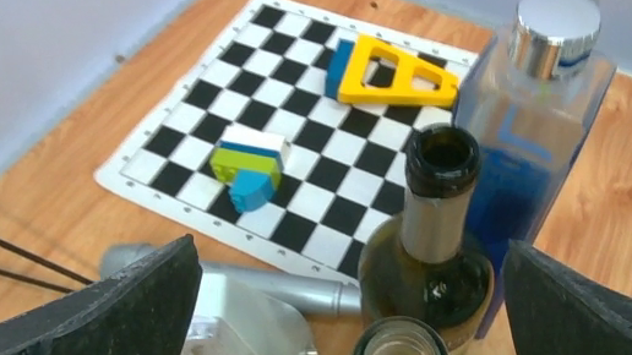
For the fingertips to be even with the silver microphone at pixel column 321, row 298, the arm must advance 129 millimeters.
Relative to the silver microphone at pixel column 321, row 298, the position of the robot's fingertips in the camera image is higher.
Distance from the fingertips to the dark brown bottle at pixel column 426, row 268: 113 millimeters.
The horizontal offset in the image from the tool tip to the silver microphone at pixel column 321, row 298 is 28 millimeters left.
